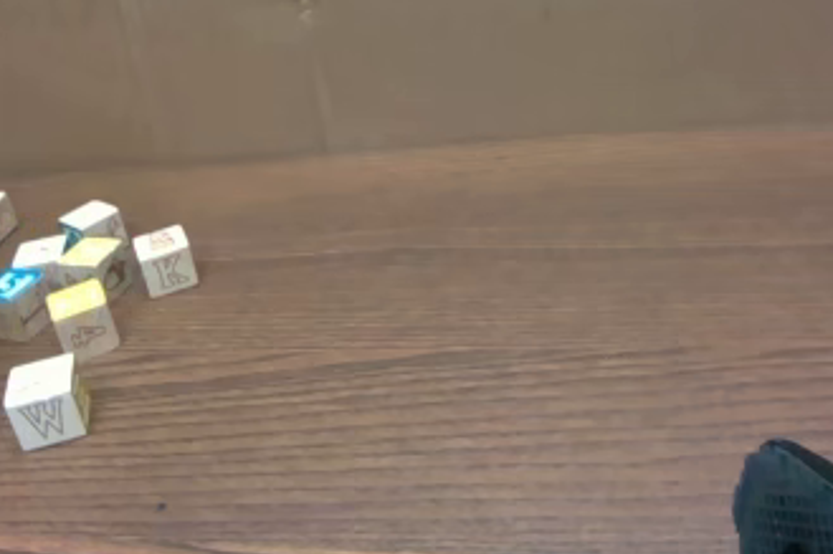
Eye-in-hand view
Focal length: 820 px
To put the whitish wooden cube at x=46, y=398 at the pale picture cube at x=160, y=246, which way in the frame must it move? Answer with up or down.

up

Which lateral direction should the whitish wooden cube at x=46, y=398 be displaced in so that it is horizontally centred in the frame, the camera remaining stationary?

right

Is the whitish wooden cube at x=46, y=398 too wide to be grasped by fingers that can open only to 0.9 inches?

yes

To get the pale picture cube at x=160, y=246 to the horizontal middle of the wrist-camera image, which way does it need to be moved sideways?

right

